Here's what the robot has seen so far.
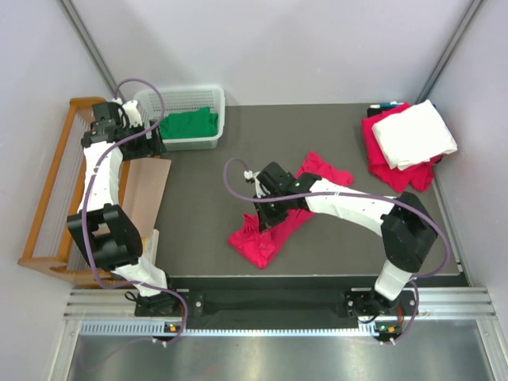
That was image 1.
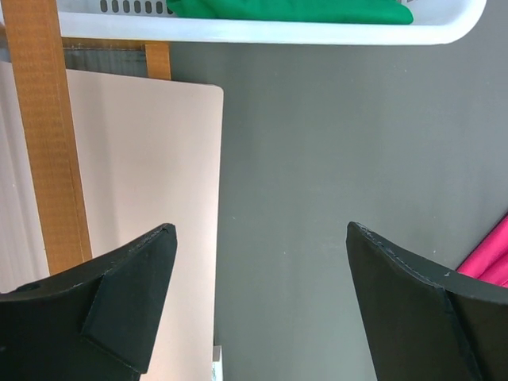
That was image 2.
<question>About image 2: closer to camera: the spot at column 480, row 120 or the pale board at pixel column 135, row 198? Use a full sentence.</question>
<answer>The spot at column 480, row 120 and the pale board at pixel column 135, row 198 differ in depth, and the closer of them is the pale board at pixel column 135, row 198.</answer>
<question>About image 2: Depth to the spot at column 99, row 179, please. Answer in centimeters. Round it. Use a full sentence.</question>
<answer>The distance between the camera and the spot at column 99, row 179 comes out to 26 cm.</answer>
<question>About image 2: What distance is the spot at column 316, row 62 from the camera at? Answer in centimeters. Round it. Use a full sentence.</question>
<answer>The distance from the camera to the spot at column 316, row 62 is 32 cm.</answer>
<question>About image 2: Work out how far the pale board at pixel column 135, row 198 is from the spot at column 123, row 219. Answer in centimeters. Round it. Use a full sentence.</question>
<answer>The direct distance between the pale board at pixel column 135, row 198 and the spot at column 123, row 219 works out to 2 cm.</answer>
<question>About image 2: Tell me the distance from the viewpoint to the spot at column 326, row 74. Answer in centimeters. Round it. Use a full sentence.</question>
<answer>The camera is separated from the spot at column 326, row 74 by 33 cm.</answer>
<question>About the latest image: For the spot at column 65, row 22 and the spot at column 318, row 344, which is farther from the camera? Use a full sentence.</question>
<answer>Of the spot at column 65, row 22 and the spot at column 318, row 344, the one sitting further away is the spot at column 318, row 344.</answer>
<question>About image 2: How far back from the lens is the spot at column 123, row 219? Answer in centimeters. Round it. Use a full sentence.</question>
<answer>The spot at column 123, row 219 has a depth from the camera of 28 cm.</answer>
